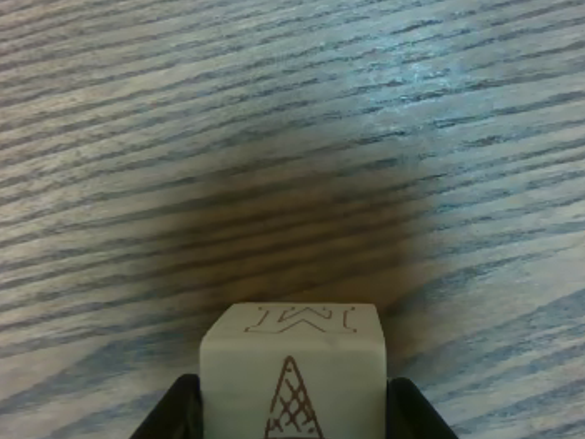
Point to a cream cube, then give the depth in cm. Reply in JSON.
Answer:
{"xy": [290, 408], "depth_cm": 8.6}

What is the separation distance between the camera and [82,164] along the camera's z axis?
119 mm

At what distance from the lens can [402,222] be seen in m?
0.113

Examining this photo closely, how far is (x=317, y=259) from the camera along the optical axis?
115 millimetres

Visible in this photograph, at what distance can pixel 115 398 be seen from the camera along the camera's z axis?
0.121 metres

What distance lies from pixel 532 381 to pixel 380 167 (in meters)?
0.055

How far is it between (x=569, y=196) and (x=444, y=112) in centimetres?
3.1

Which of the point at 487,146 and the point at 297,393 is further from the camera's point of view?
the point at 487,146

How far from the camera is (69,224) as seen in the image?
12.0 cm

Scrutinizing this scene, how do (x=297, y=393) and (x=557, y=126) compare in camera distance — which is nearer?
(x=297, y=393)

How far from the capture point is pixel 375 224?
0.372ft

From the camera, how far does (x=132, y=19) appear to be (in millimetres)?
116

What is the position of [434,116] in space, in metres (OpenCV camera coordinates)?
(0.029, -0.021, 0.111)

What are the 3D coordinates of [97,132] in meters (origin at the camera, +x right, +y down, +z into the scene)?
(-0.042, -0.019, 0.118)

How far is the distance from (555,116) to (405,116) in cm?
3.1

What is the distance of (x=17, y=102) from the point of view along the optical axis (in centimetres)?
11.9

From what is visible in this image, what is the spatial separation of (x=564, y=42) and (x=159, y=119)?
0.281ft
